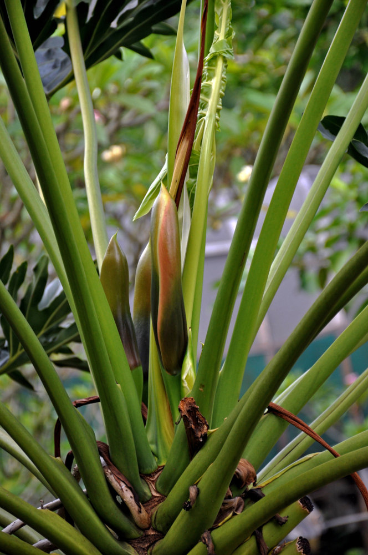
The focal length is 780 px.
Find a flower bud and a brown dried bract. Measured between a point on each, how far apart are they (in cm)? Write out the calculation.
Flower bud: at (167, 284), depth ≈ 106.0 cm
Brown dried bract: at (123, 488), depth ≈ 102.9 cm
Offset in the image plane ≈ 27.4 cm
Depth offset = 106.0 - 102.9 = 3.1 cm
Total distance = sqrt(offset in the image plane^2 + depth offset^2) = sqrt(27.4^2 + 3.1^2) = 27.6 cm
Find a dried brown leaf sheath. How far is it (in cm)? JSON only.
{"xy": [193, 424], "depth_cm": 100.0}
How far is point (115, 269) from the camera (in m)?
1.135
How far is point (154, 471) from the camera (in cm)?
108.5
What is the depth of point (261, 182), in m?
0.971
